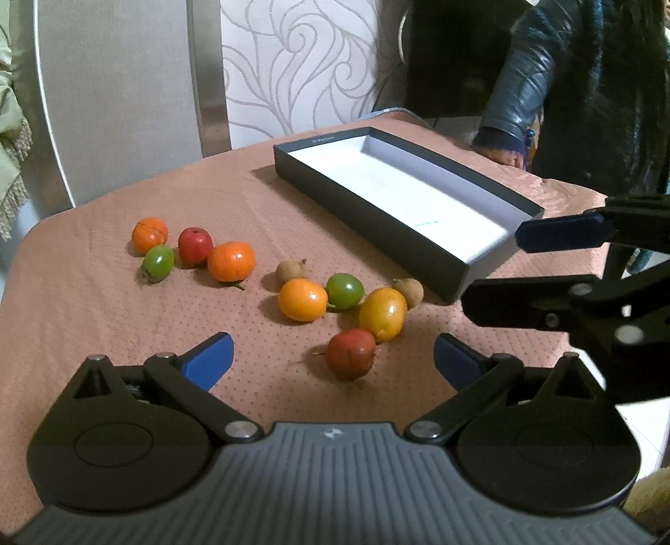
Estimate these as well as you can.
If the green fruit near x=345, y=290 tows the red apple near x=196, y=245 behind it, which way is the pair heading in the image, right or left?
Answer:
right
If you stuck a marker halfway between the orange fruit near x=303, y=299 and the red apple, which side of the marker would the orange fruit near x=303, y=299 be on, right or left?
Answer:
right
